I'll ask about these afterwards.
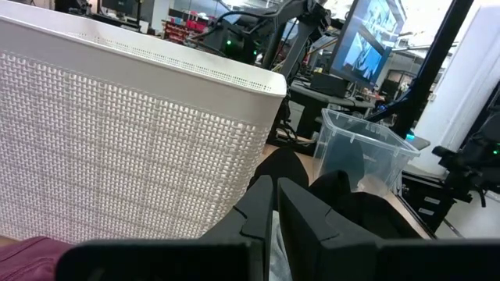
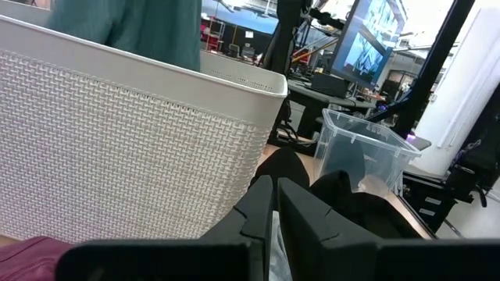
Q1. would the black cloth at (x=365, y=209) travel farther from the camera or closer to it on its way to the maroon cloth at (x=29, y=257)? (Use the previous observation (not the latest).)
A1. Closer.

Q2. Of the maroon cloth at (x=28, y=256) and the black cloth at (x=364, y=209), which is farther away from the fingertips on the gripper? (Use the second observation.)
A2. The black cloth.

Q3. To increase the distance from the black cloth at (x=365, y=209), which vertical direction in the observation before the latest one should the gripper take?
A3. Up.

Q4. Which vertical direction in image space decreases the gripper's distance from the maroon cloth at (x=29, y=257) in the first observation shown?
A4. Down.

